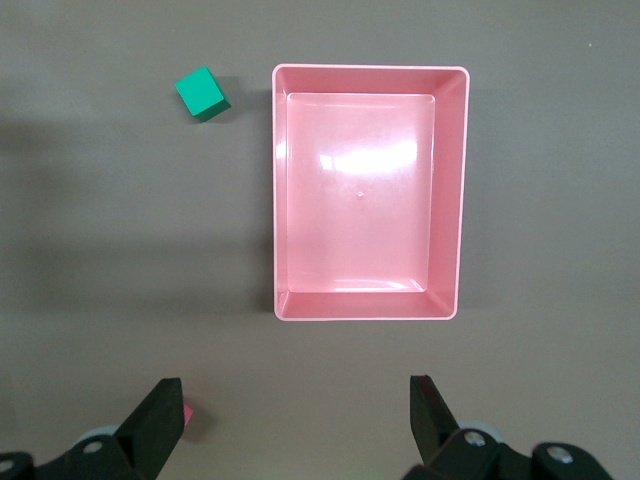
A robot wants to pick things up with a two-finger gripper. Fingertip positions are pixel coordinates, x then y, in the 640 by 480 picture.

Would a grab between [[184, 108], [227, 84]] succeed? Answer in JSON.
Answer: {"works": true}

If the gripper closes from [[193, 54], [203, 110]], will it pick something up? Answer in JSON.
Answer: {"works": false, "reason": "finger_hits_object"}

